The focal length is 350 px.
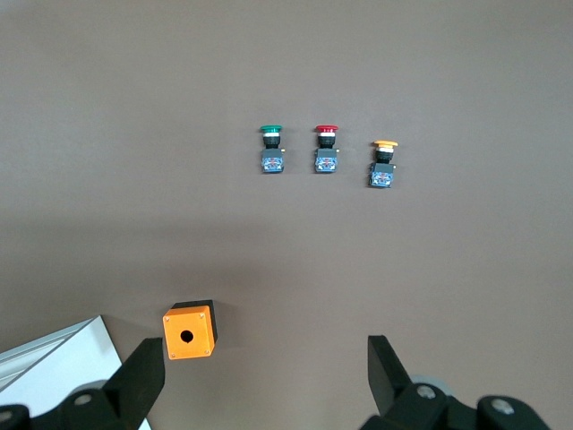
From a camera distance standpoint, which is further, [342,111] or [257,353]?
[257,353]

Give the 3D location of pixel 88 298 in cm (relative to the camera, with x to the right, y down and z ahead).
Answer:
(-37.0, 15.2, 63.4)

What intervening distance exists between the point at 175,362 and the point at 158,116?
45.0 cm

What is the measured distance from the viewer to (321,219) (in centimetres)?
61.7

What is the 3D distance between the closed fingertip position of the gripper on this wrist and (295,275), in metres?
0.467

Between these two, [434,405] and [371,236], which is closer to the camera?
[434,405]

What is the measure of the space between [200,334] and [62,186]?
0.360 m

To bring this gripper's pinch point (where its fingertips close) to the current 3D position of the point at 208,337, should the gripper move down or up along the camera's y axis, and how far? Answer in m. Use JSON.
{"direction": "down", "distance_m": 0.143}

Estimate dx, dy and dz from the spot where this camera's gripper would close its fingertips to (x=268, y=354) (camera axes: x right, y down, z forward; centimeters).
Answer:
(-2.7, 19.8, 48.2)

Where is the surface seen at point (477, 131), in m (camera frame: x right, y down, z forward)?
(0.328, -0.148, 0.597)

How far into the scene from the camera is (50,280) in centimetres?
63.1

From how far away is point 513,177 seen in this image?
0.606 m

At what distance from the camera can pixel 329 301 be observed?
24.93 inches

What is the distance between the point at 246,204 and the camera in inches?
24.18

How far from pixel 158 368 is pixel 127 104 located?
0.563m

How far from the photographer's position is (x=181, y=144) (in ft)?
1.979

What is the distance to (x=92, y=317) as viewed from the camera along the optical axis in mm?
637

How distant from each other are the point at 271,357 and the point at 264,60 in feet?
1.748

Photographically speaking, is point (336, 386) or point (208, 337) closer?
point (208, 337)

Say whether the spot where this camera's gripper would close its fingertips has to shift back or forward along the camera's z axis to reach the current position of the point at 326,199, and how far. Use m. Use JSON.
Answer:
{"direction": "forward", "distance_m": 0.449}

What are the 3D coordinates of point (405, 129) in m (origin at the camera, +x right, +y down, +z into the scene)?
(0.202, -0.151, 0.598)

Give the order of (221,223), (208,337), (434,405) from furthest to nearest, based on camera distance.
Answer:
(221,223)
(208,337)
(434,405)

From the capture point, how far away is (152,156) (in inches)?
23.85

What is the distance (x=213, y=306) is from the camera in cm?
63.5

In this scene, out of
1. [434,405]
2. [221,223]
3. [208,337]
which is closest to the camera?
[434,405]

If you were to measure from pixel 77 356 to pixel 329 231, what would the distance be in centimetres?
45.5

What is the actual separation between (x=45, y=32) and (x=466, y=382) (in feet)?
3.212
